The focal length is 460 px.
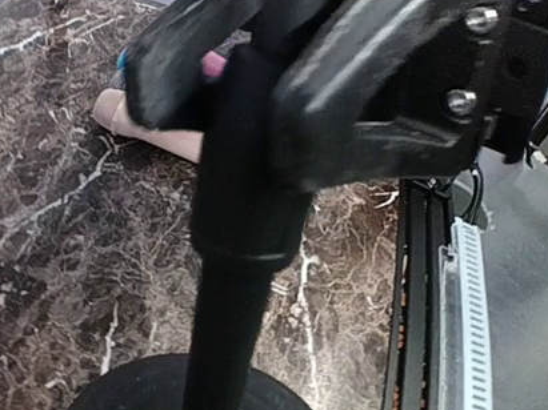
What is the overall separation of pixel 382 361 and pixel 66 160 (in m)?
0.367

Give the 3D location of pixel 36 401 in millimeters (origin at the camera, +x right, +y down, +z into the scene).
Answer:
(-168, 139, 274)

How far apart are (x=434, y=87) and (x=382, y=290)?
1.236 ft

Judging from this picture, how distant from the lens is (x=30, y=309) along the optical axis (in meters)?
0.319

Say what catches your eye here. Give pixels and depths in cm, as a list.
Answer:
- pole [238,242]: 9.2 cm

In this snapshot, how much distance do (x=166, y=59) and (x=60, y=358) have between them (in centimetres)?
30.1

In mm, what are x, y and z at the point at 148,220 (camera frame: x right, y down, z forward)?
(-118, 14, 419)

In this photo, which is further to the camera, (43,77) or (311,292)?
(43,77)

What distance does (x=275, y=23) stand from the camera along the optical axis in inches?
3.08

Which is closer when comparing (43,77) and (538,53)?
(538,53)

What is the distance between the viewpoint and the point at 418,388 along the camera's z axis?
1.267ft

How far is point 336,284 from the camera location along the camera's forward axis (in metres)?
0.441

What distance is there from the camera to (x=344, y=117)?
0.064m

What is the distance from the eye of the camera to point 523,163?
791 millimetres

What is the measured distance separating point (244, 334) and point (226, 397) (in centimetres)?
2.5

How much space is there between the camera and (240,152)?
8.4 cm

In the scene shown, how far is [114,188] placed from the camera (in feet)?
1.413

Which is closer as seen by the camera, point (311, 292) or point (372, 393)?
point (372, 393)
